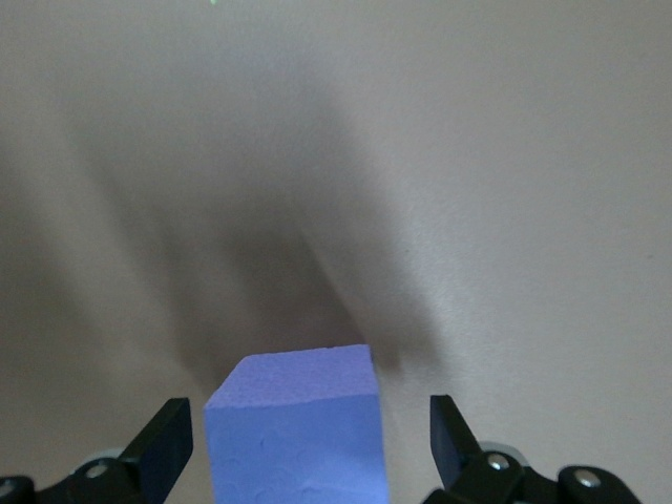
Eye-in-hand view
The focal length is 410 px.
Exercise: find the lateral displacement from the fingertips to the purple block at column 298, row 431.
0.002 meters to the left.
